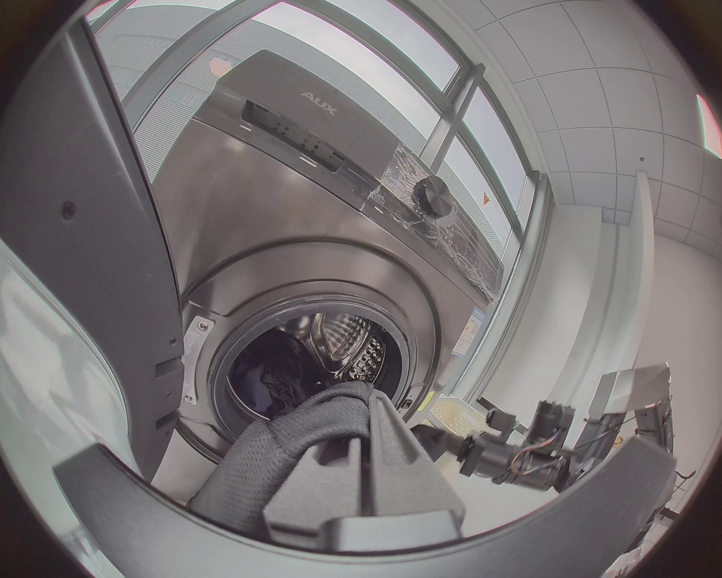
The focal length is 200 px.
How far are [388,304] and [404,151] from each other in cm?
21.2

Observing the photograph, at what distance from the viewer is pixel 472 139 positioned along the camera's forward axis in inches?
46.15

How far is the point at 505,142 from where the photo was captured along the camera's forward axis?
1.407 meters

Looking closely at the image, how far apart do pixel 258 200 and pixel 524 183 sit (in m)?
2.908

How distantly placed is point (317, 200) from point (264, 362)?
0.403 metres

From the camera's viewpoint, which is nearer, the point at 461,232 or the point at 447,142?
the point at 461,232

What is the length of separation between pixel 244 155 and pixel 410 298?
0.912 feet

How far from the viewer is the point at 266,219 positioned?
0.178 meters

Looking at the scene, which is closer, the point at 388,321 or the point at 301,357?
the point at 388,321

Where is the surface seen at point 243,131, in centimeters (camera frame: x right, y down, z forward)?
(-11.5, -15.5, 14.2)

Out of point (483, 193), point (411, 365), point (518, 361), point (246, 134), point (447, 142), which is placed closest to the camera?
point (246, 134)

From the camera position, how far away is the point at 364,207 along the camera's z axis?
214 millimetres

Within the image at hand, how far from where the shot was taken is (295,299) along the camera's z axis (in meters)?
0.215

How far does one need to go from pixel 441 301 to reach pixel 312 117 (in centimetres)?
31.2

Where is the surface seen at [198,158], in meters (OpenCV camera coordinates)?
(-0.156, -0.126, 0.132)

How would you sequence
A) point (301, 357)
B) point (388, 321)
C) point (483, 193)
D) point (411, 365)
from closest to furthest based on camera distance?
point (388, 321) < point (411, 365) < point (301, 357) < point (483, 193)

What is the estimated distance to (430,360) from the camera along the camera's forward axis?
35.6 cm

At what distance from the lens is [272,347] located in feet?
1.524

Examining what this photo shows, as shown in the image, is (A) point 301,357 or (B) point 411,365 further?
(A) point 301,357

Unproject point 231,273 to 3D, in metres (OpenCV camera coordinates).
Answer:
(-0.135, -0.015, 0.181)

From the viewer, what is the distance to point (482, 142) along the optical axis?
1269mm

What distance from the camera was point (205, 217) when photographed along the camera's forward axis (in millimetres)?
152

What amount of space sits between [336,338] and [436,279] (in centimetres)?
39.5
